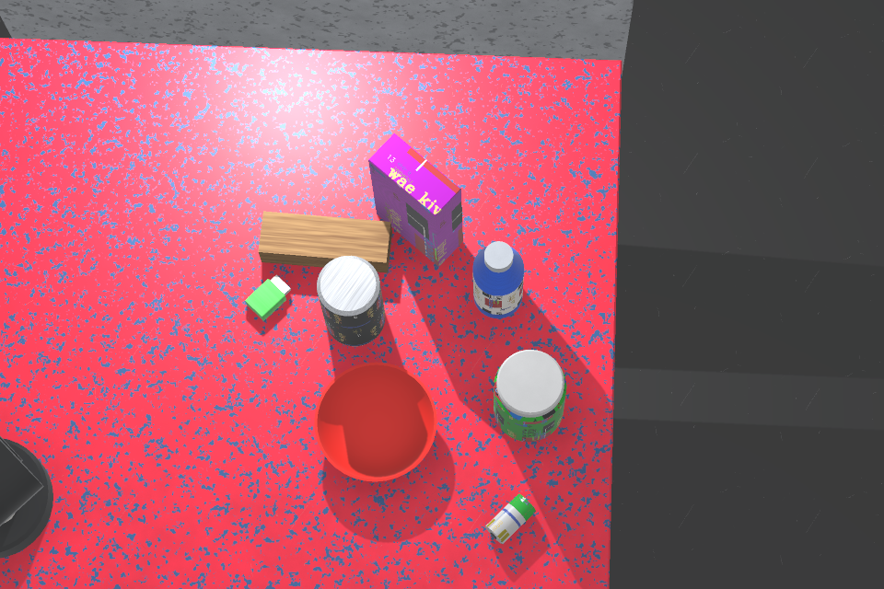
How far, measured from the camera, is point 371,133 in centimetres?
227.0

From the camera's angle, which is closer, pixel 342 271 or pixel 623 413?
pixel 342 271

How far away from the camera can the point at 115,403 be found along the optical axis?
218.1 centimetres

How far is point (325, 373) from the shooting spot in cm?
218.6

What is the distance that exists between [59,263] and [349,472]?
41.0cm

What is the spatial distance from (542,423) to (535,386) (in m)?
0.049

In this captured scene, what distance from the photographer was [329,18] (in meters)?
2.371

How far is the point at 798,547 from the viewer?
2998 mm

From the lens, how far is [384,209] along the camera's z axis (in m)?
2.196

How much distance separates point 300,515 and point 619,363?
41.24 inches

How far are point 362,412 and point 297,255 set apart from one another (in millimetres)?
186

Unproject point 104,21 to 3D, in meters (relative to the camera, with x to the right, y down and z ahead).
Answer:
(-0.404, -0.327, 2.409)

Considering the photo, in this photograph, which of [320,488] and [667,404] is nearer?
[320,488]

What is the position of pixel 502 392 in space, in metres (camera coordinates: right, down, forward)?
(0.062, 0.100, 2.058)

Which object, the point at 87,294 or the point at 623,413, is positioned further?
the point at 623,413

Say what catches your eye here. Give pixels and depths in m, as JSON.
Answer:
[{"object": "jar", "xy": [529, 396], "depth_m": 2.056}, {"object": "battery", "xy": [510, 518], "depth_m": 2.108}]

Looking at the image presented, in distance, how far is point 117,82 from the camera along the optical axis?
2295 mm

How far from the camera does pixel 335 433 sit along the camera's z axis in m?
2.155
